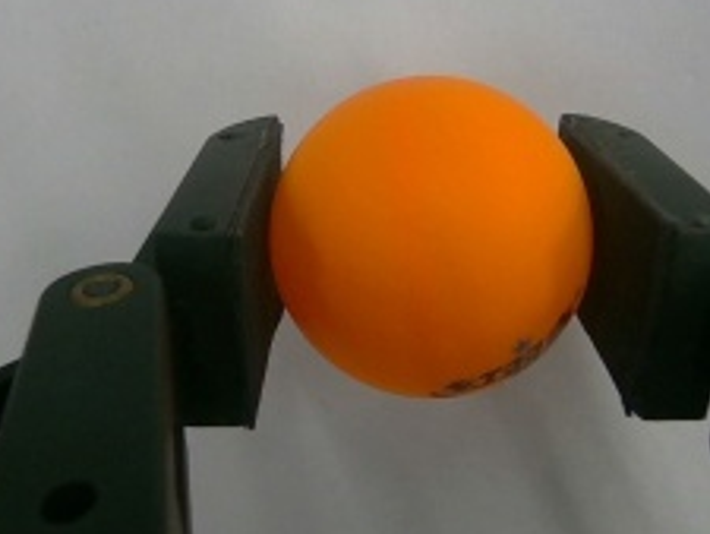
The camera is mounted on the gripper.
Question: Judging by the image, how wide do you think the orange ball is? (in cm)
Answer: 4.1 centimetres.

